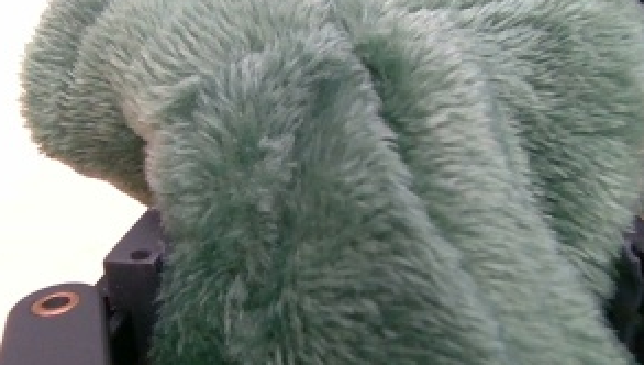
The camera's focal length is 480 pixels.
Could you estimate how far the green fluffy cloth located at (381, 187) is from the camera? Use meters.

Around 0.061 meters

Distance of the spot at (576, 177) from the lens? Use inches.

Around 2.8 inches

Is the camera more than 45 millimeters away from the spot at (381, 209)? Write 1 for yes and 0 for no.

1

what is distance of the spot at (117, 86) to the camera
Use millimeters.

Around 80 millimeters

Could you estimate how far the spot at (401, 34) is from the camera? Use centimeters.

Around 6.9 centimeters

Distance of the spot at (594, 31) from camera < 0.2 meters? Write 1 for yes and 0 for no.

1

